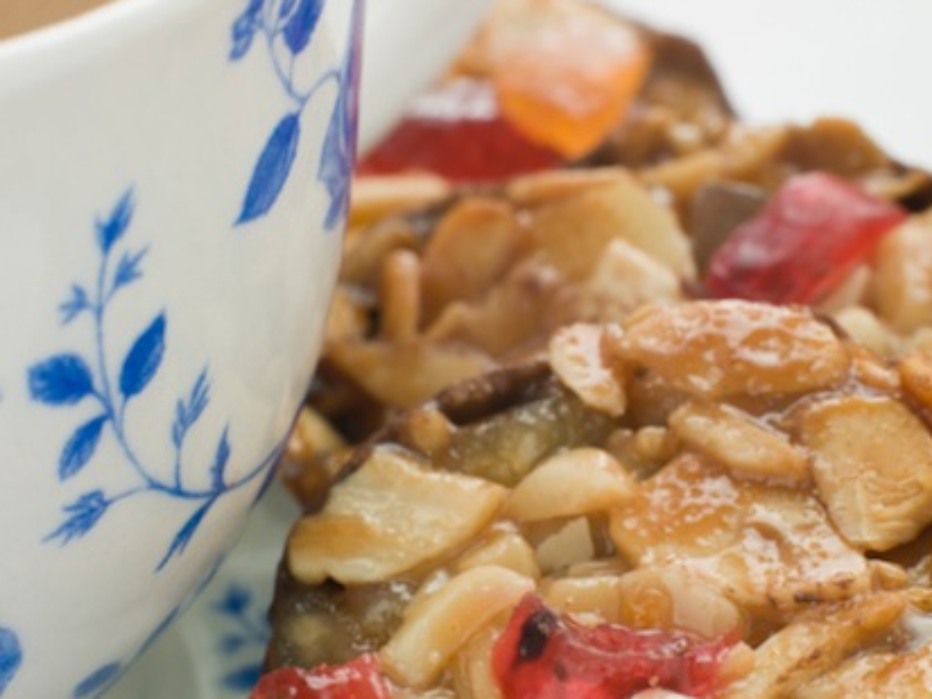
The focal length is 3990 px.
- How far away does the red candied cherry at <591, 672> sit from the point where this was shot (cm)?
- It's about 25.6 centimetres away.
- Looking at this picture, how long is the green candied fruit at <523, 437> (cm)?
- Maybe 1.2 centimetres.
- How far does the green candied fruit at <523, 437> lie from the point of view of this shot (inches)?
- 10.9 inches.
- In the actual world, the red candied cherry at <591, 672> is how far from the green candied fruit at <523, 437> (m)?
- It comes to 0.025 metres.
